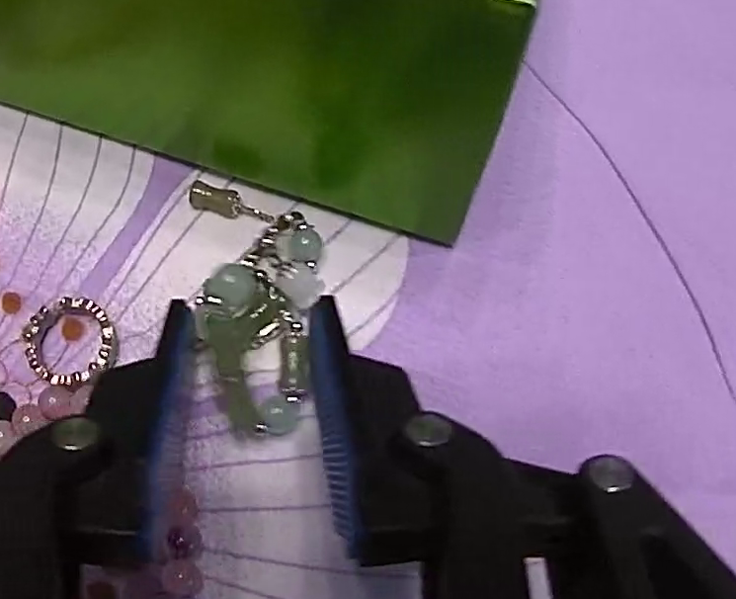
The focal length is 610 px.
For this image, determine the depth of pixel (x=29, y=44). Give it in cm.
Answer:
Looks like 12.4 cm.
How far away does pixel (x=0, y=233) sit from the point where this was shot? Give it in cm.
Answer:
Pixel (x=0, y=233) sits about 13.9 cm away.
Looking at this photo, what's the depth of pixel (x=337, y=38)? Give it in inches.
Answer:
Approximately 3.9 in.
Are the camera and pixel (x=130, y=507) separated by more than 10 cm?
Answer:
Nope.
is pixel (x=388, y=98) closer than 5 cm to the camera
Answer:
Nope.
